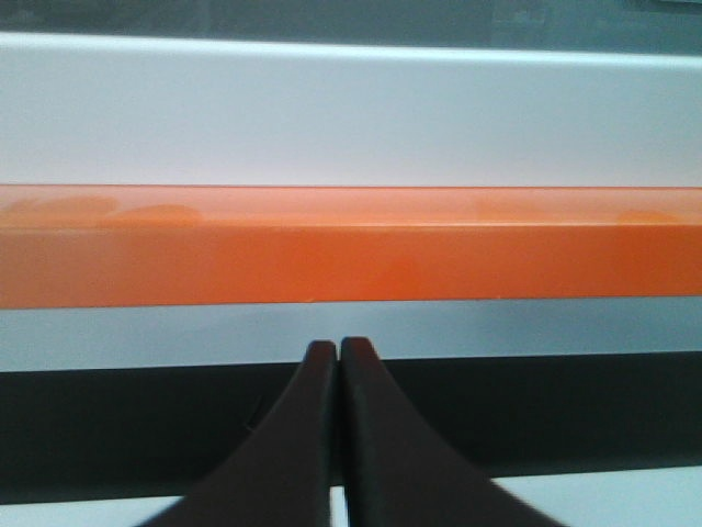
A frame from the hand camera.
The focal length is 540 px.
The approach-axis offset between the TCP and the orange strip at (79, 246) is 0.02 meters.
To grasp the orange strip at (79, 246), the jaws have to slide left.
